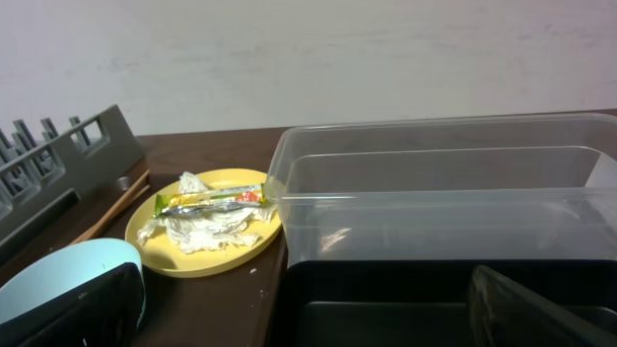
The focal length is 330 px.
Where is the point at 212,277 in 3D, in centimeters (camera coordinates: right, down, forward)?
(-9.3, 10.0, 31.5)

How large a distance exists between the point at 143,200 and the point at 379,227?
335 mm

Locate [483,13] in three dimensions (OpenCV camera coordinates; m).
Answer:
(0.271, -0.247, 0.512)

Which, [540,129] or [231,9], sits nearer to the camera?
[540,129]

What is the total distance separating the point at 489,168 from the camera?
358 millimetres

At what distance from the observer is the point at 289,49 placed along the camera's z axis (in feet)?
1.828

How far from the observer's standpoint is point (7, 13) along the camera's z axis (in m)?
0.556

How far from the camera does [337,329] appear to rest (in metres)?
0.261

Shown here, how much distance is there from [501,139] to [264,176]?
27.8 centimetres

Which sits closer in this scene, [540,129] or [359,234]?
[359,234]

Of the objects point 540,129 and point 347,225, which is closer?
point 347,225

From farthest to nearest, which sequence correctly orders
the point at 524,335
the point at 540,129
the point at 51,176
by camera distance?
1. the point at 51,176
2. the point at 540,129
3. the point at 524,335

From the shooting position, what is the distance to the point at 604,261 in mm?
244

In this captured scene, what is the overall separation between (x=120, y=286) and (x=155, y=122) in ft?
2.043

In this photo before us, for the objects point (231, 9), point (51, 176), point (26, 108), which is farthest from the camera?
point (26, 108)

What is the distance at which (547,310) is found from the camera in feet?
0.224

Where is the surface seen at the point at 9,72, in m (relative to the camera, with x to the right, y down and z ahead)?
(-0.567, -0.192, 0.606)

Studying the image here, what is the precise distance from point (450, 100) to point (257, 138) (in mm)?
349

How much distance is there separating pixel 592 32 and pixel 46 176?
801 mm

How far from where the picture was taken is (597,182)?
0.333 metres

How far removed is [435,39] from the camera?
1.759ft

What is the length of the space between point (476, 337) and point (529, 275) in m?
0.209

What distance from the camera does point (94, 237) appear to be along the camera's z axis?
378mm
